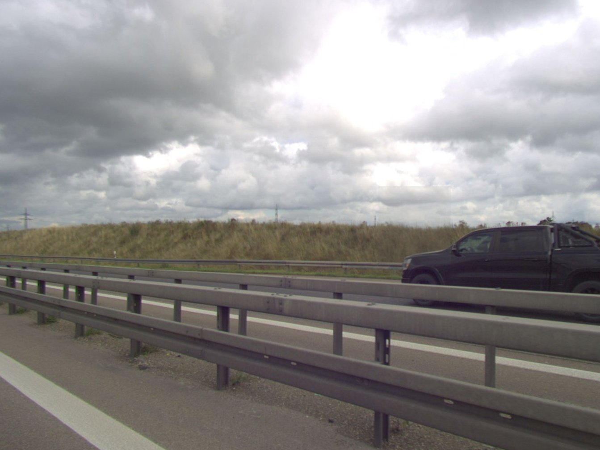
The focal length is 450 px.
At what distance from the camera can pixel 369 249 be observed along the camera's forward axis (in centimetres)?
3768

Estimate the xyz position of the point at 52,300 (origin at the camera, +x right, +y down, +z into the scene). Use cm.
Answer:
(-714, 213, 1334)

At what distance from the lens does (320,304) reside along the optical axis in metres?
11.6

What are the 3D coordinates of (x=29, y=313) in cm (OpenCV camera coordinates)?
(-614, 195, 1052)

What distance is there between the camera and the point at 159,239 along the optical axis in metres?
60.4

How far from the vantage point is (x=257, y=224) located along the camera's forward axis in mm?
50080

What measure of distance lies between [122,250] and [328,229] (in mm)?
32388

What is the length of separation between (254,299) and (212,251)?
36.8m

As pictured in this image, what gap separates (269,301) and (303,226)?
34057mm

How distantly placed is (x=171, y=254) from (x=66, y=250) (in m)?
30.6

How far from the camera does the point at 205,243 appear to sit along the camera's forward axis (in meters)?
52.4

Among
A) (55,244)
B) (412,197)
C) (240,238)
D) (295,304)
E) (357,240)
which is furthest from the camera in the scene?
(55,244)

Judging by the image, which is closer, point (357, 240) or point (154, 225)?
point (357, 240)

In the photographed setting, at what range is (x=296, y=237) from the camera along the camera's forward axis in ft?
148

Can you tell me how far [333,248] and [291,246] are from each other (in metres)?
5.23

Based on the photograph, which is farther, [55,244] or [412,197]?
[55,244]

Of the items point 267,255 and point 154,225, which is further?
point 154,225

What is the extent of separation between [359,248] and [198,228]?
25.4 meters

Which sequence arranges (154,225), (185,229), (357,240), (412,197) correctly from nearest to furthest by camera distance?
(412,197)
(357,240)
(185,229)
(154,225)

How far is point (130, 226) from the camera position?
70.3 m

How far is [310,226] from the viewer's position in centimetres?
4600

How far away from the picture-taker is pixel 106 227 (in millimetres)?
76797

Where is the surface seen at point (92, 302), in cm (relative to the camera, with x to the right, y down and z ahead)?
(-584, 213, 1294)
